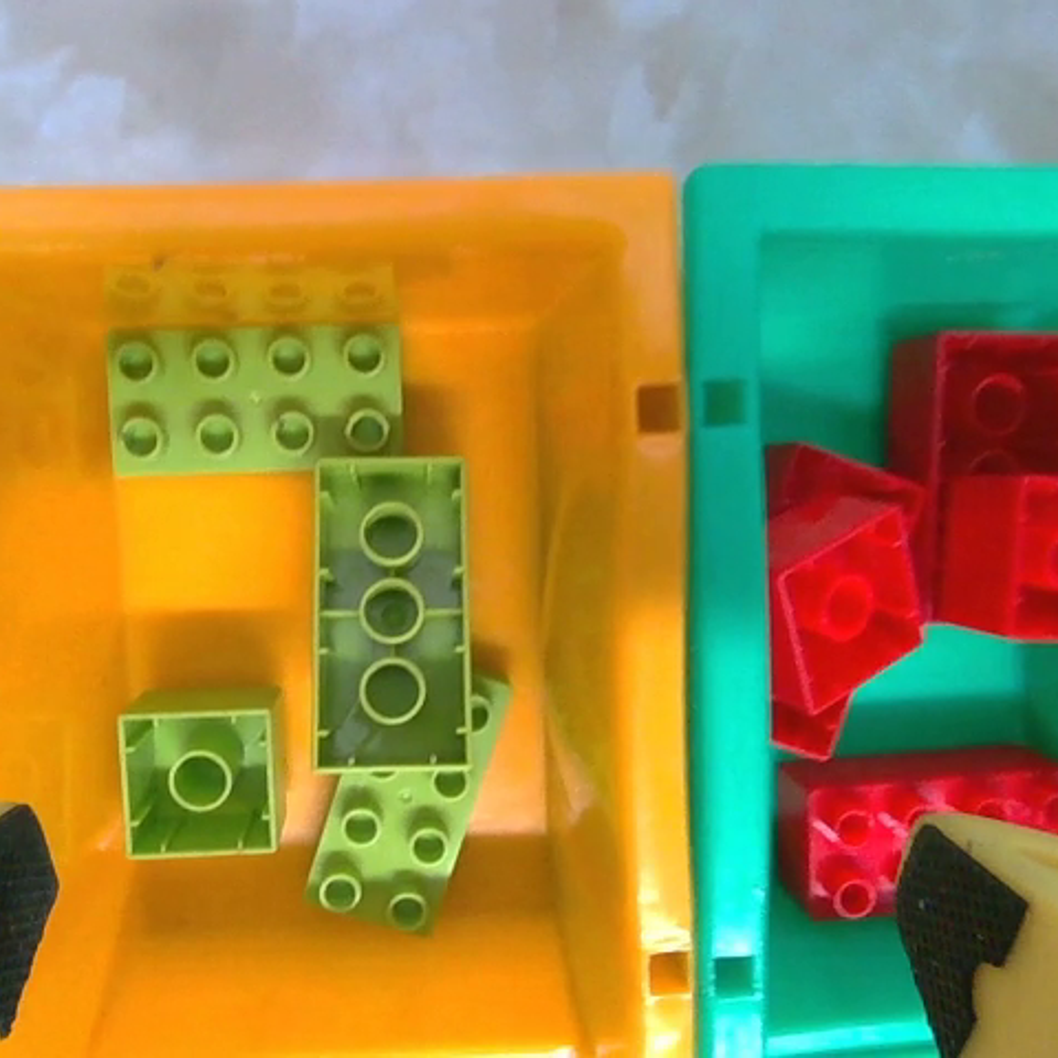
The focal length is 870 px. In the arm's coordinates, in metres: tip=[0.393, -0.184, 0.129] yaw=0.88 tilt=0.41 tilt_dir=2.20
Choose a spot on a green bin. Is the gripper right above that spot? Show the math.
Green bin: at (726, 552)
Where the gripper would land: (427, 681)
Gap right in the image ≈ 0.041 m
Gap up in the image ≈ 0.030 m
Image right, in the arm's axes = (cos(yaw), sin(yaw)) = (cos(0.88), sin(0.88)) = (0.637, 0.771)
Image up, in the arm's axes = (-sin(yaw), cos(yaw)) = (-0.771, 0.637)
Move = gap right * image right + gap up * image up = 0.041 * (0.637, 0.771) + 0.030 * (-0.771, 0.637) = (0.003, 0.051) m
Goal = tip + move = (0.393, -0.184) + (0.003, 0.051) = (0.396, -0.133) m
Length of the move = sqrt(0.003^2 + 0.051^2) = 0.051 m
Lined up (within 0.02 m)? 0.051 >= 0.02, so no
